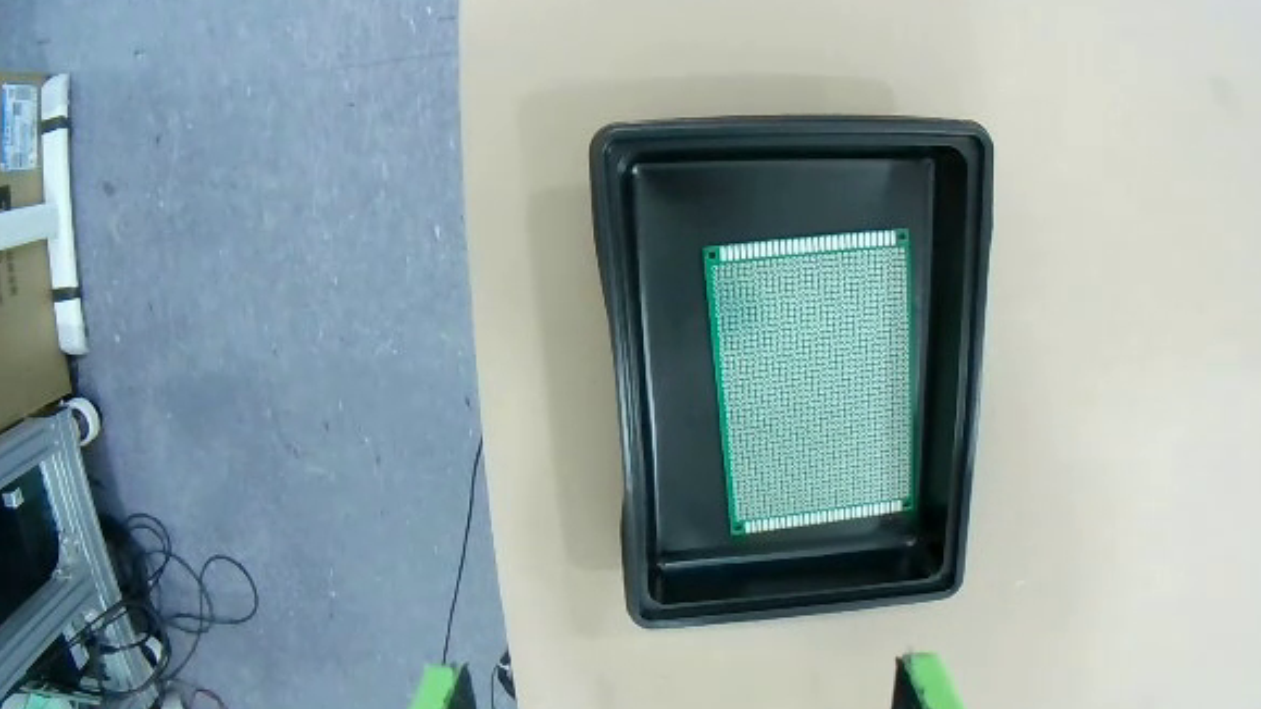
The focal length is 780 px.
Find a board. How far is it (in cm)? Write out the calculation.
Position in the image: (812, 381)
Endpoints: (717, 391), (912, 372)
Size in the image = √((912 - 717)² + (391 - 372)²) = 196 px
Real size ≈ 7.9 cm
Depth = focal length · real size / size in the image = 780 · 7.9 / 196 = 31.4 cm
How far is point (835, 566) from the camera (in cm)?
32.3
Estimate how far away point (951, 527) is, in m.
0.303
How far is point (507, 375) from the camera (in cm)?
29.6
